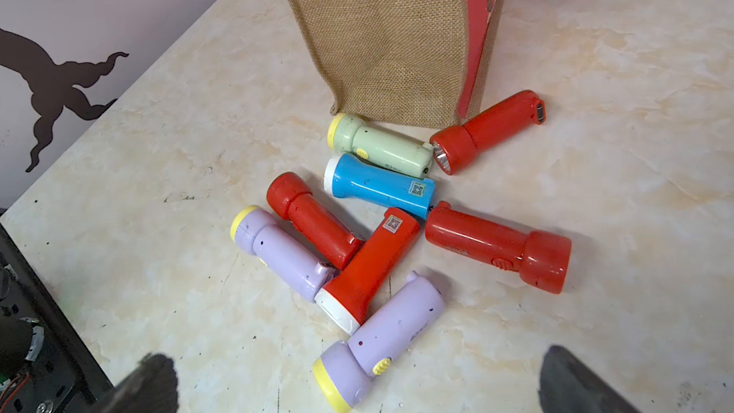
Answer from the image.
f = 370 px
If this photo were turned upside down, which would then appear lower in it: the red flashlight at (535, 253) or the lilac flashlight at (358, 359)?
the red flashlight
Would the centre of the photo get closer to the red flashlight at (535, 253) if the red flashlight at (535, 253) were nudged slightly leftward?
yes
To make the lilac flashlight at (358, 359)'s bounding box enclose the red flashlight at (535, 253) as well, do you extend it on the left or right side?
right
Using screen coordinates where y increases downward, is the dy needed to move a cursor from the red flashlight at (535, 253) to the pale green flashlight at (384, 149) positive or negative?
negative
Cropping away the lower part of the picture bit by bit, which of the lilac flashlight at (358, 359) or the pale green flashlight at (384, 149) is the last to remain?
the pale green flashlight
